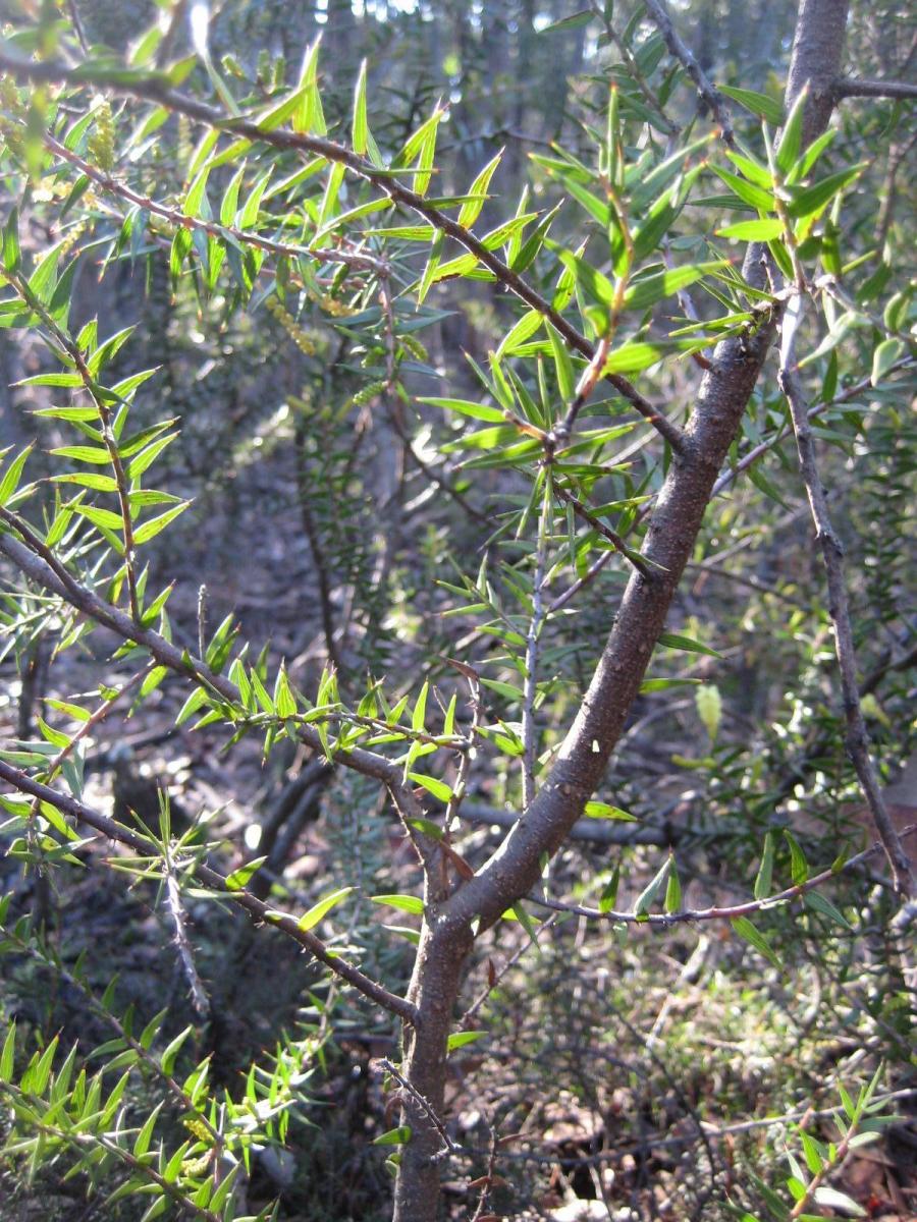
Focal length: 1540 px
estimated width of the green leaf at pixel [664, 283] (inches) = 0.2
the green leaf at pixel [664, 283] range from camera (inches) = 13.1
